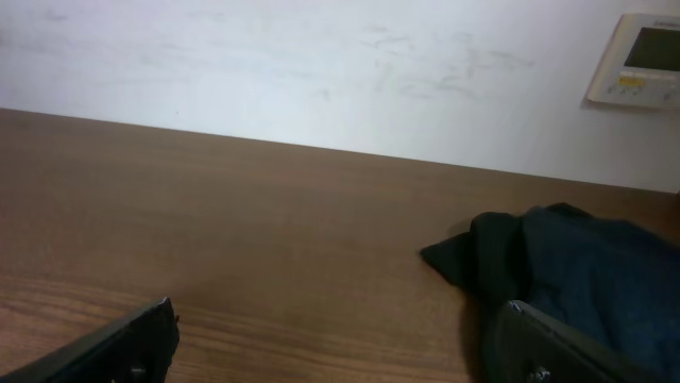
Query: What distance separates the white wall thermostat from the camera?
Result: The white wall thermostat sits 0.478 m from the camera.
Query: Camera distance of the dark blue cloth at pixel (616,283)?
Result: The distance between the camera and the dark blue cloth at pixel (616,283) comes out to 0.287 m.
